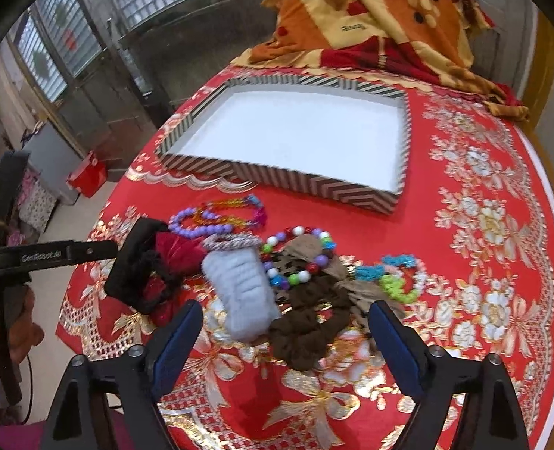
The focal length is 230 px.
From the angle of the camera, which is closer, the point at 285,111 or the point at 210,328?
the point at 210,328

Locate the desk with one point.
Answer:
[485, 208]

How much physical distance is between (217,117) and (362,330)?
38.8 cm

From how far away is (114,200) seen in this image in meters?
0.313

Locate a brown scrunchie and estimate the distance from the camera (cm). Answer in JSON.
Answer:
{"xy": [309, 331], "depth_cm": 15.5}

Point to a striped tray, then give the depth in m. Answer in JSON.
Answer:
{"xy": [279, 180], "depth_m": 0.239}

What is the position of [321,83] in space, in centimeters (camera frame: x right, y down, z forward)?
(7.3, -24.2, 33.1)

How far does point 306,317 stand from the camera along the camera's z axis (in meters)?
0.161

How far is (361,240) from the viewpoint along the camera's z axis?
0.688 feet

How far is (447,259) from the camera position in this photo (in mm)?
180

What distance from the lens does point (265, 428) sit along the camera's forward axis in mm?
136

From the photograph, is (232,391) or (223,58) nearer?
(232,391)

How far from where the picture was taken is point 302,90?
35.7cm

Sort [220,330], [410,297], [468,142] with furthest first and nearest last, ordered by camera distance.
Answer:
[468,142]
[220,330]
[410,297]

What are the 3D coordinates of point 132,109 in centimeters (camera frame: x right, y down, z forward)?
(-82.1, -67.4, 100.4)

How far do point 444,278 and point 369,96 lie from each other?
29.5cm

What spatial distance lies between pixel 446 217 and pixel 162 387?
0.276 m

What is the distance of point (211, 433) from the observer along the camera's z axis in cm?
13.7

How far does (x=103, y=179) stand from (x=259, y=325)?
252.6cm

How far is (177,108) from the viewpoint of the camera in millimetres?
1066
